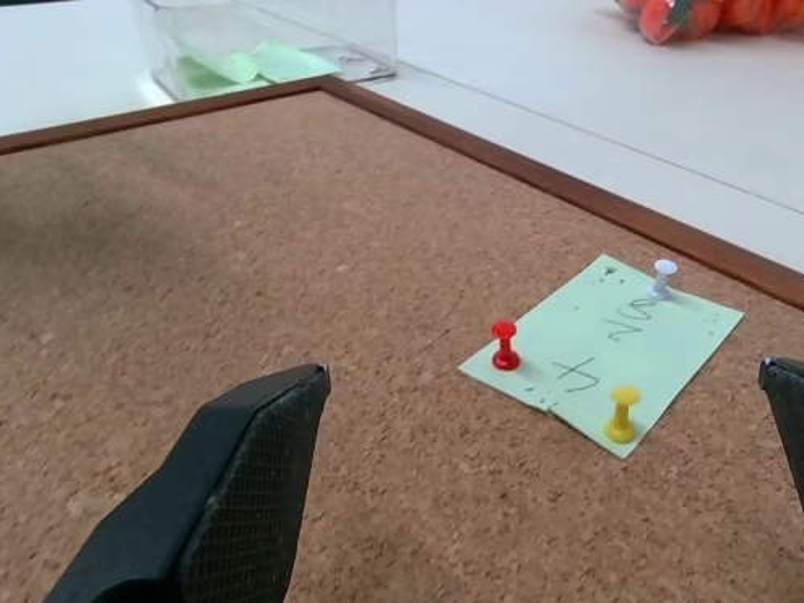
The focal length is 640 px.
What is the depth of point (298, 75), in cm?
40.6
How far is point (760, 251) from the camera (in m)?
0.260
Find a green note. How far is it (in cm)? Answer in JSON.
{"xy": [605, 347], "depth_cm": 18.0}
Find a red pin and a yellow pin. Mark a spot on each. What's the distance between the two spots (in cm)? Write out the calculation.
Red pin: pixel (504, 345), depth ≈ 16.8 cm
Yellow pin: pixel (621, 413), depth ≈ 14.9 cm
Difference in the image plane ≈ 3.1 cm
Depth difference = 16.8 − 14.9 = 1.9 cm
Straight-line distance = √(difference in the image plane² + depth difference²) = √(3.1² + 1.9²) = 3.6 cm
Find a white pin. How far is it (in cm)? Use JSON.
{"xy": [663, 277], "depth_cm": 19.8}
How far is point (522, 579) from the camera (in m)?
0.122
